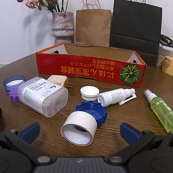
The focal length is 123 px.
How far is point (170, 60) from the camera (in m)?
0.437
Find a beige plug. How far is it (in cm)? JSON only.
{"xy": [58, 80], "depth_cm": 27.0}
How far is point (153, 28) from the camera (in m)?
0.455
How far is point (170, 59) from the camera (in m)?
0.433
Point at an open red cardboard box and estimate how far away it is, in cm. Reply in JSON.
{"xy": [89, 69], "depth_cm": 33.5}
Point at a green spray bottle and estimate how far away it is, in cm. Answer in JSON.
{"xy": [163, 111], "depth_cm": 19.4}
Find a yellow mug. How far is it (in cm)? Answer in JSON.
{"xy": [172, 66], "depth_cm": 43.8}
